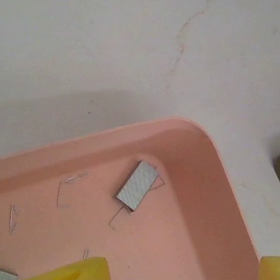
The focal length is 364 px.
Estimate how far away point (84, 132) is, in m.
0.191
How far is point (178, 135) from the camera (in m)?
0.179
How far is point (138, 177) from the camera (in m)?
0.194
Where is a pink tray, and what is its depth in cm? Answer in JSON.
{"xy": [225, 197], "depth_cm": 17.7}
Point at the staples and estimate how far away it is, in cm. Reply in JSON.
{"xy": [138, 185], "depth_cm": 19.2}
